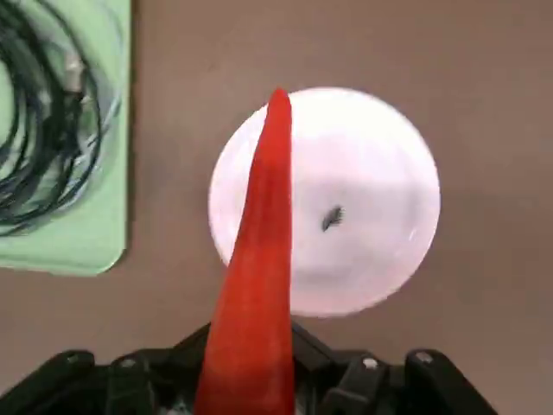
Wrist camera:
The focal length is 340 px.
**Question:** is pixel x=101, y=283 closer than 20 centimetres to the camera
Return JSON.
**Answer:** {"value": false}

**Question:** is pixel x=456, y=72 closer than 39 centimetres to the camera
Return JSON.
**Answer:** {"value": true}

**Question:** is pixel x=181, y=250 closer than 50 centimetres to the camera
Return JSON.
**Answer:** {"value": true}

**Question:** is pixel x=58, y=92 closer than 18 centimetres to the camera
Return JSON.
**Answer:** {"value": false}

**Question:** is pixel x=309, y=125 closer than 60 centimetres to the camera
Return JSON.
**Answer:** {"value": true}

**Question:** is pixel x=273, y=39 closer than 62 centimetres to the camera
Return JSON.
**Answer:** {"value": true}

